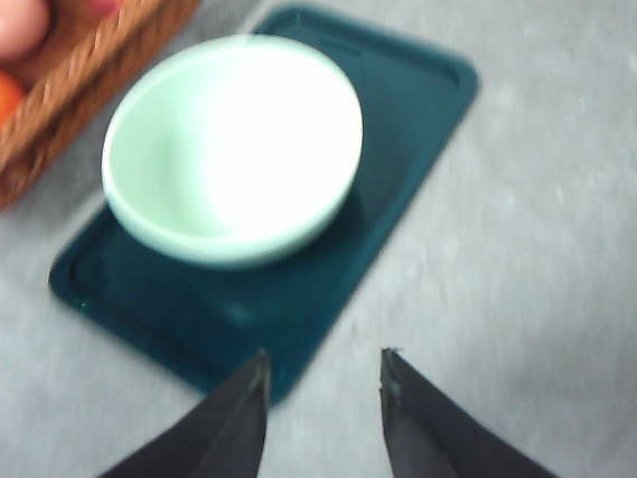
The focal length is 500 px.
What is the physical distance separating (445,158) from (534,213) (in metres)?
0.062

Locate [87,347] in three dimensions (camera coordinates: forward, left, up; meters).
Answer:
(0.284, 0.129, -0.061)

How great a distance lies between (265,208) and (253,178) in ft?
0.073

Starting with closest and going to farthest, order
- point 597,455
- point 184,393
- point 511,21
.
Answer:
point 597,455
point 184,393
point 511,21

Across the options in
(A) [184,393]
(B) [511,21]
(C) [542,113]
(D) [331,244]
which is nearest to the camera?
(A) [184,393]

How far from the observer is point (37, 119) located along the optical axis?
28.6cm

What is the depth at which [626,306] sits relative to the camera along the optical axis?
0.263 meters

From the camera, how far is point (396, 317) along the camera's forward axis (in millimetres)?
273

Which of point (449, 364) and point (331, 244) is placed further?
point (331, 244)

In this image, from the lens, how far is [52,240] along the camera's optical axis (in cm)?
31.8

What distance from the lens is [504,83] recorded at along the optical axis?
333mm

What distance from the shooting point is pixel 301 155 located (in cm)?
30.1

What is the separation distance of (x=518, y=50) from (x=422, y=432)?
32.6 cm

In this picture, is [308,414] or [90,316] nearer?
[308,414]

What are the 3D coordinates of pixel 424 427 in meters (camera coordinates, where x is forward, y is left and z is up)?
(0.086, -0.018, -0.032)

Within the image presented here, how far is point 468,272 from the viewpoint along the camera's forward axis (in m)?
0.280

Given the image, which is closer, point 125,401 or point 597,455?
point 597,455

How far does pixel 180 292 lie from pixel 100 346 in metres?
0.052

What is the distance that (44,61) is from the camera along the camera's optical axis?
15.04 inches

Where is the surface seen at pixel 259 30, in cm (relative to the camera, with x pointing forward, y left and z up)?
(36.7, 4.3, 14.9)

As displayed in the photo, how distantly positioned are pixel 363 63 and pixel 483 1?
0.102 m

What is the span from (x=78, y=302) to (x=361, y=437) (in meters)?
0.174

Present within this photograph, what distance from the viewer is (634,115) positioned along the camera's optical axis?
313mm
